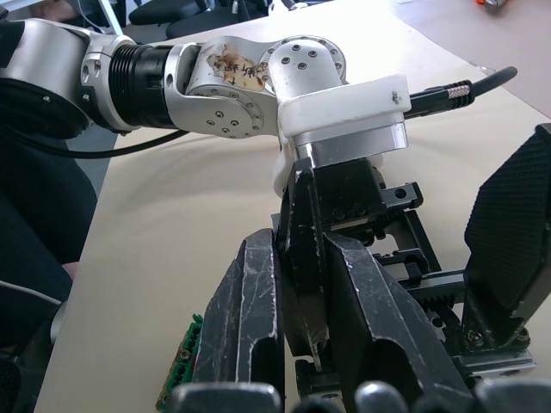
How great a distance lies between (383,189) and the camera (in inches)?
6.22

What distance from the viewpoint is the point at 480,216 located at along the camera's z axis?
0.095 metres

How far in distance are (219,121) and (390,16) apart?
38.3 cm

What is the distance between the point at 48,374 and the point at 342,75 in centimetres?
24.2

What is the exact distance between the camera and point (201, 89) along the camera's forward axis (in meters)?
0.211

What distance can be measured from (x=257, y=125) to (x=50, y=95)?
0.135 m

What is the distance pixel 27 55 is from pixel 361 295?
0.831 ft

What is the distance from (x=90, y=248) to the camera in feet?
0.838

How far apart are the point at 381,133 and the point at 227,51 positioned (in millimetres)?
139

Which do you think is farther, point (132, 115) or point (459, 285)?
point (132, 115)

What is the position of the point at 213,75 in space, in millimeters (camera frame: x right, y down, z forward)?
(-39, -79, 209)

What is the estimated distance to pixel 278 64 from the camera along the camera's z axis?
0.632ft

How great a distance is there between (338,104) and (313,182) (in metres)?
0.047

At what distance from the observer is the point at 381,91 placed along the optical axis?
0.360ft

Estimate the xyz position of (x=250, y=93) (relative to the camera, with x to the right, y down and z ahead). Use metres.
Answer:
(-0.016, -0.068, 0.208)

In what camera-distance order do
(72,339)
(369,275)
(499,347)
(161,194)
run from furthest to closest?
1. (161,194)
2. (72,339)
3. (499,347)
4. (369,275)

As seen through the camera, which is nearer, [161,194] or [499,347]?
[499,347]

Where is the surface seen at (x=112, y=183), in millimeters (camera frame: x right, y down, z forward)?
(-149, -18, 306)

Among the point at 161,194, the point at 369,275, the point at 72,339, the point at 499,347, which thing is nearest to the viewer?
the point at 369,275

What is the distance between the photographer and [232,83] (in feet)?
0.683

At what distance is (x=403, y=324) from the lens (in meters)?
0.058

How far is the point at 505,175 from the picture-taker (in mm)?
80

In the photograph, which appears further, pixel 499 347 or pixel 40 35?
pixel 40 35
